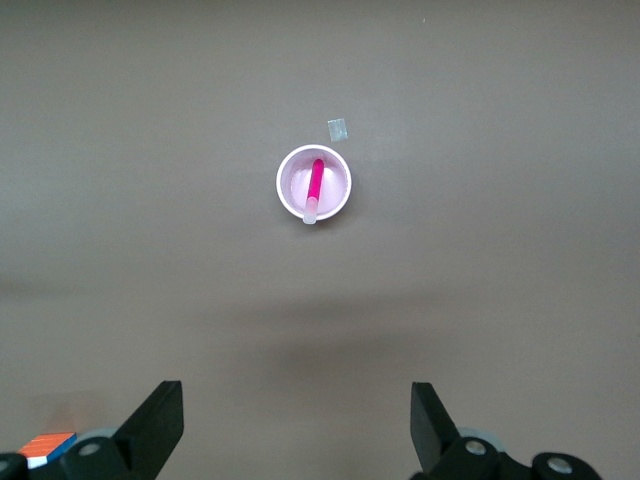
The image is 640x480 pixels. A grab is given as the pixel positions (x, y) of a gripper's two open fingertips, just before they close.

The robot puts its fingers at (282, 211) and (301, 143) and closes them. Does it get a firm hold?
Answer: Yes

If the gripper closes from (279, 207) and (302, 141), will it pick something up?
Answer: Yes

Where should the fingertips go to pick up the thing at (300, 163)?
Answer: [[274, 192], [323, 143]]

